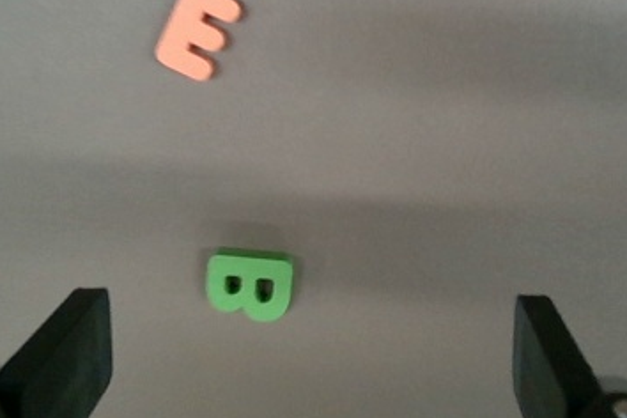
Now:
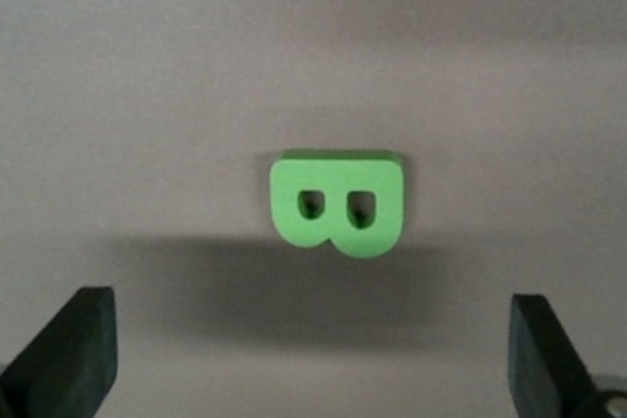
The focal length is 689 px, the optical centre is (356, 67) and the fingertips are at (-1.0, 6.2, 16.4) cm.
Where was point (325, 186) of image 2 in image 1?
[242, 274]
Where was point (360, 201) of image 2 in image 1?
[264, 285]
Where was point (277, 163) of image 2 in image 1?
[213, 257]
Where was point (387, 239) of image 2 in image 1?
[278, 310]
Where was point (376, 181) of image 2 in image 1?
[275, 273]
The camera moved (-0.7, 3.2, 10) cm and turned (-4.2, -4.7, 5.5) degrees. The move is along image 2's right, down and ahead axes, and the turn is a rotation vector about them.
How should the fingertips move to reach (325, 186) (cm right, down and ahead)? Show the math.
In image 1: (242, 274)
Lens distortion: small
Without the rotation = (242, 274) rotated by (4.2, 4.7, -5.5) degrees = (318, 225)
Shift in y = 225 - 186 = 39 px
Pixels from centre = 225 - 67 = 158 px
Depth = (focal length * move down - pixels from centre * move ahead) / shift = (689 * 3.2 - 158 * 10) / 39 = (2204.8 - 1580) / 39 = 624.8 / 39 = 16.0 cm
Right of the camera = (x - centre x) * depth / focal length = (325 - 356) * 16.0 / 689 = -0.7 cm
Down from the camera = (y - centre y) * depth / focal length = (186 - 67) * 16.0 / 689 = 2.8 cm
Offset = (right, down, depth) - fingertips = (-0.7, 2.8, 16.0) - (-1.0, 6.2, 16.4) = (0.3, -3.4, -0.4) cm
Between the fingers? no
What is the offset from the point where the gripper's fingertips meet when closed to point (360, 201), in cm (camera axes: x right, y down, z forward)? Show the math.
In image 1: (264, 285)
Lens distortion: small
Without the rotation = (264, 285) rotated by (4.2, 4.7, -5.5) degrees = (341, 234)
Shift in y = 234 - 201 = 33 px
Pixels from centre = 234 - 67 = 167 px
Depth = (focal length * move down - pixels from centre * move ahead) / shift = (689 * 3.2 - 167 * 10) / 33 = (2204.8 - 1670) / 33 = 534.8 / 33 = 16.2 cm
Right of the camera = (x - centre x) * depth / focal length = (360 - 356) * 16.2 / 689 = 0.1 cm
Down from the camera = (y - centre y) * depth / focal length = (201 - 67) * 16.2 / 689 = 3.2 cm
Offset = (right, down, depth) - fingertips = (0.1, 3.2, 16.2) - (-1.0, 6.2, 16.4) = (1.1, -3.0, -0.2) cm
Between the fingers? no
